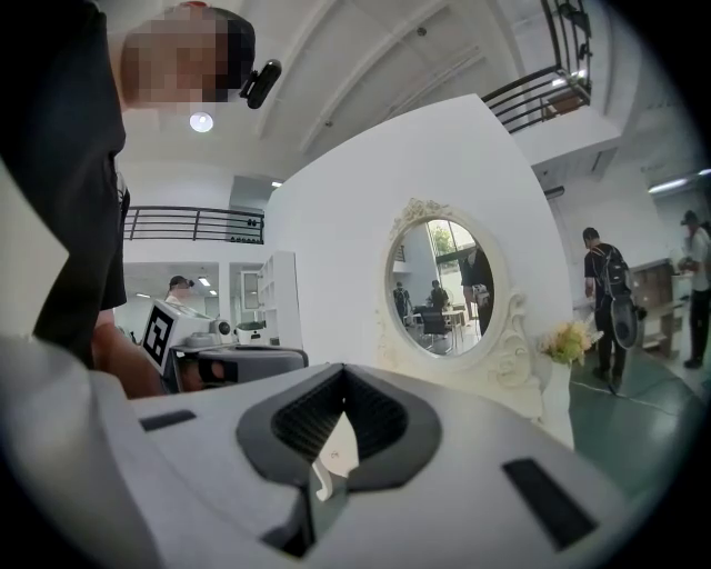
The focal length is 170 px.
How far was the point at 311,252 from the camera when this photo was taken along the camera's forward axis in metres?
1.509

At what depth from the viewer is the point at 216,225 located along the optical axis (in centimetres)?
282.9

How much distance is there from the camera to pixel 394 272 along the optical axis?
81.1 centimetres

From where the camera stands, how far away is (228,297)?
2.762m

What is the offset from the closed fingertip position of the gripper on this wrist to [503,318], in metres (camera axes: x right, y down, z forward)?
(0.485, 0.058, 0.308)

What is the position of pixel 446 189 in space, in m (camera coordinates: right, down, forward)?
(0.378, -0.374, 0.569)

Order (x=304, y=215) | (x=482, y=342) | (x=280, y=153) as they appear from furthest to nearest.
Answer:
(x=280, y=153) → (x=304, y=215) → (x=482, y=342)

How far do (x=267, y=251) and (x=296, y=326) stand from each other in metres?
1.997

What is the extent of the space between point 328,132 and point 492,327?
17.087ft

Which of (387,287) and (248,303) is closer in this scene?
(387,287)

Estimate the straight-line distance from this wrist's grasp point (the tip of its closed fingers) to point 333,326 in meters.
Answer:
1.158

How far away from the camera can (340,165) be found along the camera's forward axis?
45.38 inches

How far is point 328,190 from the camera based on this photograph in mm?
1289

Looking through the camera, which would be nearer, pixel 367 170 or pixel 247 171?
pixel 367 170

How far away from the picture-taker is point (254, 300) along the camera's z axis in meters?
2.308

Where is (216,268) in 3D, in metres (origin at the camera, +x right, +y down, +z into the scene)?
(-2.767, -0.297, 2.889)

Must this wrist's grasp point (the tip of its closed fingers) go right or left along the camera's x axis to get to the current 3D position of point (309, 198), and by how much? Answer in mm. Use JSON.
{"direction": "left", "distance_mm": 417}

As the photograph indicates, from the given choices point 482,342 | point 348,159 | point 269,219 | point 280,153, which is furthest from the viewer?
point 280,153

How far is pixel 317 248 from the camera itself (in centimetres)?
142.3

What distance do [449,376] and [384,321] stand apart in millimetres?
374

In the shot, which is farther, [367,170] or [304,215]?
[304,215]

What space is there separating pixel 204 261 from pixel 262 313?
5.779 feet

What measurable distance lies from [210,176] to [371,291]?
4.811m

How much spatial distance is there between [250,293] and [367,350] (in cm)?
212.2

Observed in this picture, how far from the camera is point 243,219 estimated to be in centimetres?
326.8

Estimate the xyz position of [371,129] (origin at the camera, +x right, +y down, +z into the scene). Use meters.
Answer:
(0.135, -1.026, 0.888)

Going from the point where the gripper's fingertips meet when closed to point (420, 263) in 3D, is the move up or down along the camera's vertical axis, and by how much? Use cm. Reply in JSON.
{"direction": "up", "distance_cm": 13.7}
